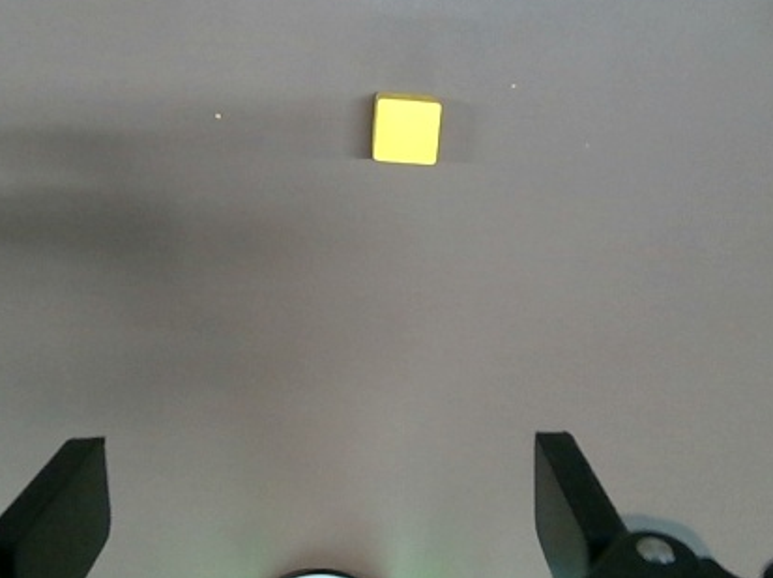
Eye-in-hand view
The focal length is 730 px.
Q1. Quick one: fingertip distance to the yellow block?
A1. 41.8 centimeters

